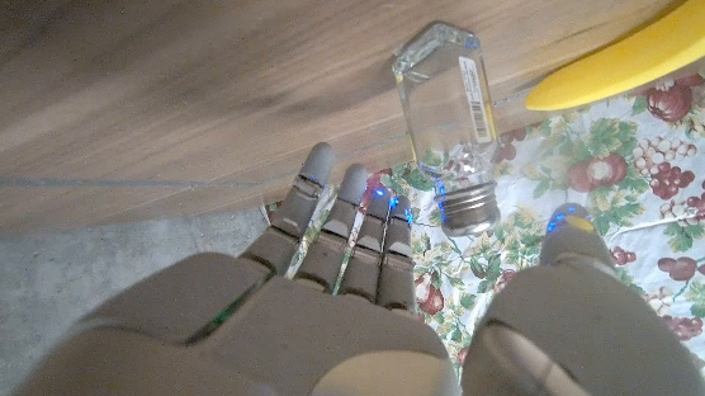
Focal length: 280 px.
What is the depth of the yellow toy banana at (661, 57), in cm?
19.2
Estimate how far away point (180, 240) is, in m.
0.533
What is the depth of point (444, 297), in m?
0.636
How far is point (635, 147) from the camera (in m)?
0.509
